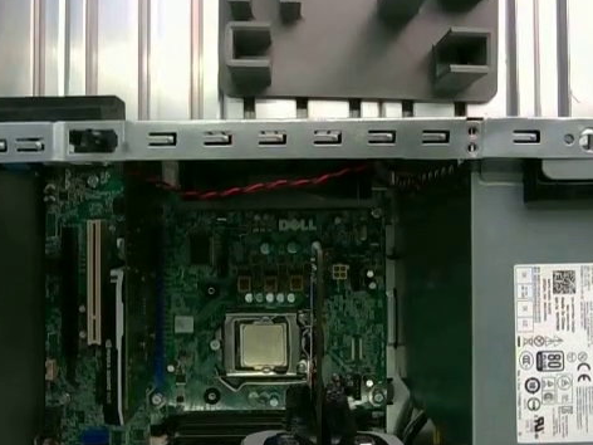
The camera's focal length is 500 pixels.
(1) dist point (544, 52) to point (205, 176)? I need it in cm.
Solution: 29.8
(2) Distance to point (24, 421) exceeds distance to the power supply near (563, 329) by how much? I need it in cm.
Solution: 10.6
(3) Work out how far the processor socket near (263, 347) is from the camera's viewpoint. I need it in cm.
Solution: 35.1
